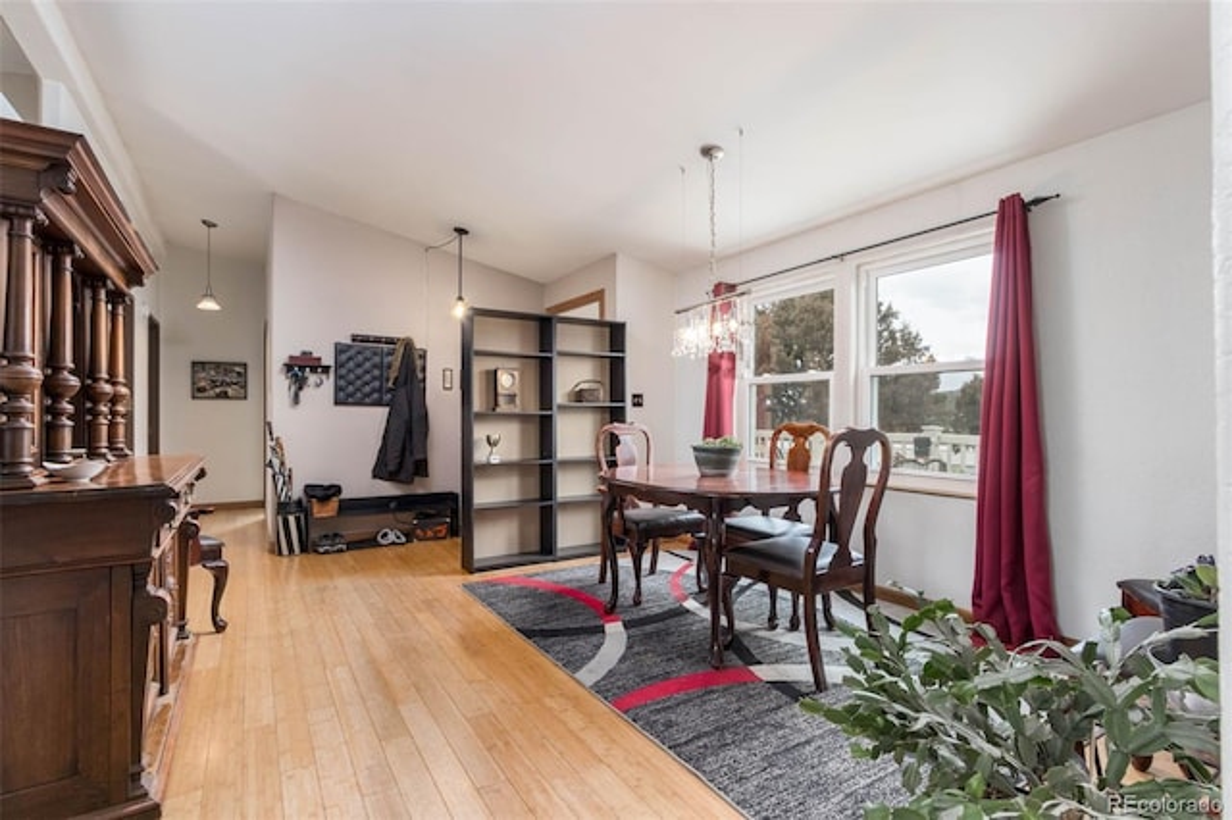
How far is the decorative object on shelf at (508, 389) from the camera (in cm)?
442.6
